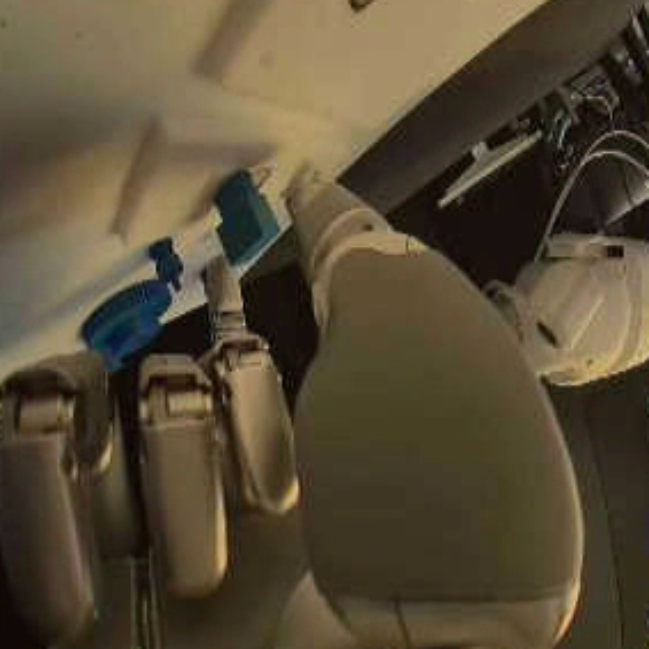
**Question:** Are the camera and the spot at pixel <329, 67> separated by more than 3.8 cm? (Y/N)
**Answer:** Y

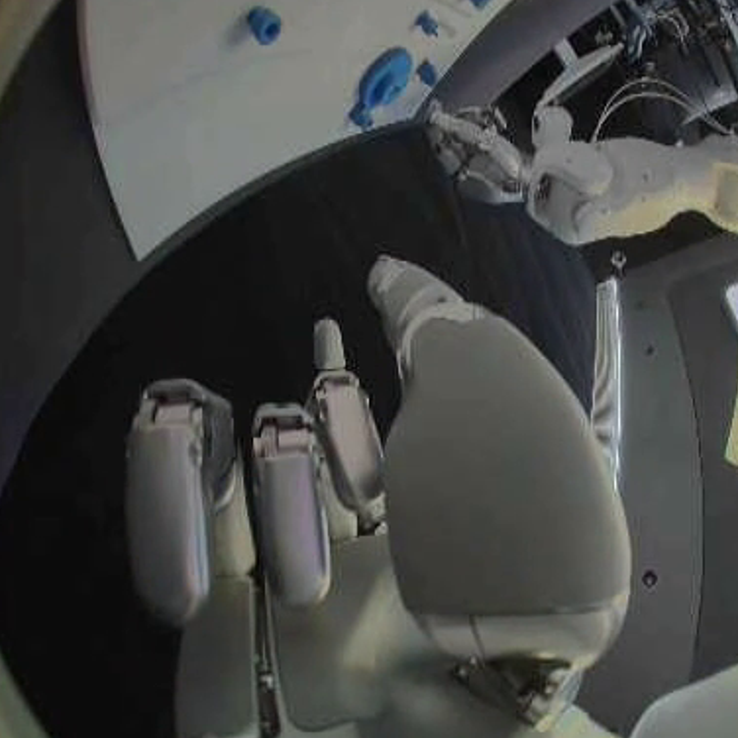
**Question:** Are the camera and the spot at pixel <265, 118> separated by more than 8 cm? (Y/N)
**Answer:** Y

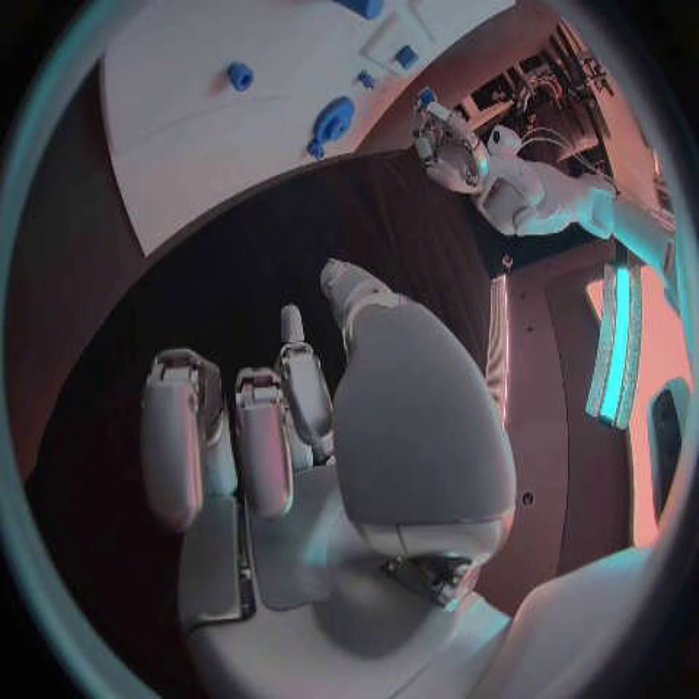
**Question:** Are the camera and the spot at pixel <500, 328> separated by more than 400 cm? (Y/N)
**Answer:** N

